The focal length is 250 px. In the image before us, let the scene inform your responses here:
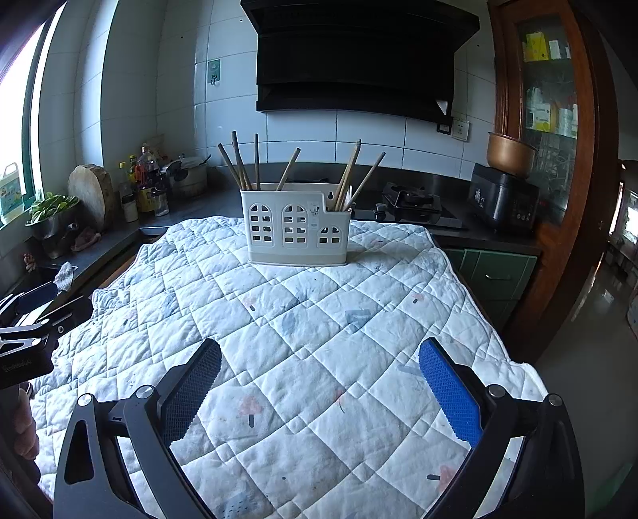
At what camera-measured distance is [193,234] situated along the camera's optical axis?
1.947ft

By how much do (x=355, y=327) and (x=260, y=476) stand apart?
0.23m

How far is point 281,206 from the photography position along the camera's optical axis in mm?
401

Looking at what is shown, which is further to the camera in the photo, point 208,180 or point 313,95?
point 208,180

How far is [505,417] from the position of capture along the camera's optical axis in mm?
46

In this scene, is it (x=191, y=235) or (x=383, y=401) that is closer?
(x=383, y=401)

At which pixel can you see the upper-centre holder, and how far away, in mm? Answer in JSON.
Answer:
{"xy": [297, 227], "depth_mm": 424}

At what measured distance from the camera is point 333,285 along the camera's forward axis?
0.41 m

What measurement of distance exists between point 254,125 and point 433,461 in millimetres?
1289

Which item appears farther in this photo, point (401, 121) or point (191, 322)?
point (401, 121)

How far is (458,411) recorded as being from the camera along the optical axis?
6.4 centimetres

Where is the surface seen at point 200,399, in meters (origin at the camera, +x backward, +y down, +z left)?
(-0.079, 0.050, 0.046)

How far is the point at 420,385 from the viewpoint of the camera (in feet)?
0.79

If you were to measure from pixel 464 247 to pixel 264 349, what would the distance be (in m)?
0.70

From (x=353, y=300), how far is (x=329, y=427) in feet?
0.68

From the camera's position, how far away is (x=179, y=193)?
37.92 inches

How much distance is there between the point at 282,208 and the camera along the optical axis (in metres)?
0.40

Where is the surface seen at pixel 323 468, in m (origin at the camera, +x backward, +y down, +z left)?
(-0.166, 0.174, -0.005)
